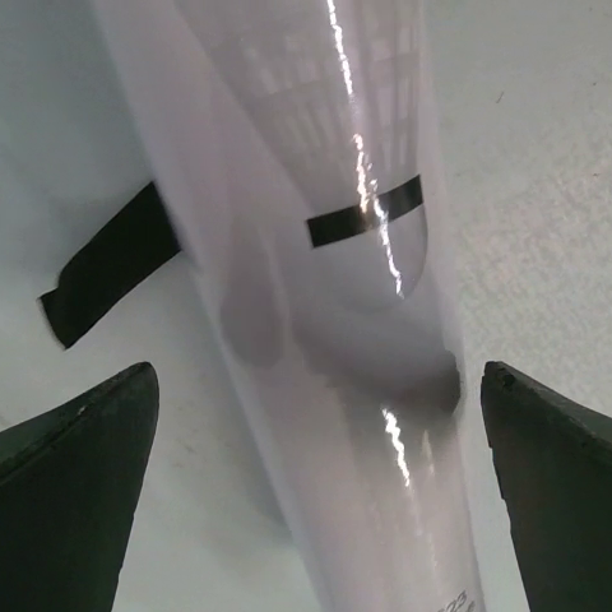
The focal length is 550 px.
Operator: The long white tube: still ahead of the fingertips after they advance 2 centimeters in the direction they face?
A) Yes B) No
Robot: B)
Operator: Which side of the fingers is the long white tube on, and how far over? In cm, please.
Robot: 0.6 centimeters to the left
